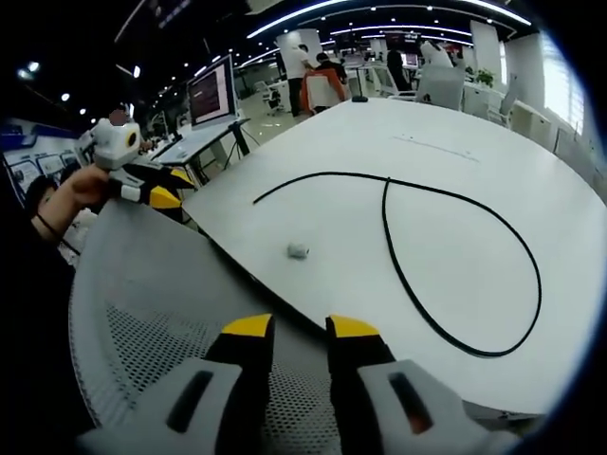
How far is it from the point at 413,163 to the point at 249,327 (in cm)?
50.2

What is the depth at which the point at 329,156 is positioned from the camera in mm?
530

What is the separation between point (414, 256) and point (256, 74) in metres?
6.232

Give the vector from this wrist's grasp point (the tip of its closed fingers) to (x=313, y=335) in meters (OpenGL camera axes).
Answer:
(0.008, -0.080, -0.120)

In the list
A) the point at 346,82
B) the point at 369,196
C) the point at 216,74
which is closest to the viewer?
the point at 369,196

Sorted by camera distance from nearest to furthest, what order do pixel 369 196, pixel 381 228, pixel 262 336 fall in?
1. pixel 262 336
2. pixel 381 228
3. pixel 369 196

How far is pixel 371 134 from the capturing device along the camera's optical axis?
23.24 inches

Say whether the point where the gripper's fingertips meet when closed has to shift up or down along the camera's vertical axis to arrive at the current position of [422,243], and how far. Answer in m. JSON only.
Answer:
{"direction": "up", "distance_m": 0.041}

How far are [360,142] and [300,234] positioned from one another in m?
0.386

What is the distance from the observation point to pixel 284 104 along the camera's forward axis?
408.5 cm

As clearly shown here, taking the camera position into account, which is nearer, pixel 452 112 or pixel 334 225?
pixel 334 225

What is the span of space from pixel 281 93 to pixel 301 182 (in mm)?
4655

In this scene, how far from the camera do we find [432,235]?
28.3cm

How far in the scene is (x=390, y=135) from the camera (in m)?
0.562

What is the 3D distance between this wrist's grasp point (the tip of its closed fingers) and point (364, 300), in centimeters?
14.7

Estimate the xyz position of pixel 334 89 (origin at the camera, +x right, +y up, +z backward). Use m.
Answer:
(0.433, 2.036, -2.359)

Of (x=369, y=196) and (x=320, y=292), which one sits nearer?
(x=320, y=292)

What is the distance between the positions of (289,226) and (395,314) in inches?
9.50

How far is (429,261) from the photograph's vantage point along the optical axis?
0.257 metres

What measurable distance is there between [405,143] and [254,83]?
5831 mm

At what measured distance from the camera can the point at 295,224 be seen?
0.379 meters

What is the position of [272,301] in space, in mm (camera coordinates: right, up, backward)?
(-50, -113, -299)

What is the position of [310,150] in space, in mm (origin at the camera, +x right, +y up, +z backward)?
(19, 249, -590)

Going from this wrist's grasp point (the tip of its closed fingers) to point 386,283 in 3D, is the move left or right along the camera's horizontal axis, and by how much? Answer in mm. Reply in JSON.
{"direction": "right", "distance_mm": 110}

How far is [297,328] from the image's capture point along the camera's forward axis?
10.08 inches

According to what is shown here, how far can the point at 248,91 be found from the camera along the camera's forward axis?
180.24 inches

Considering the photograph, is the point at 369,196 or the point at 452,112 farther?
the point at 452,112
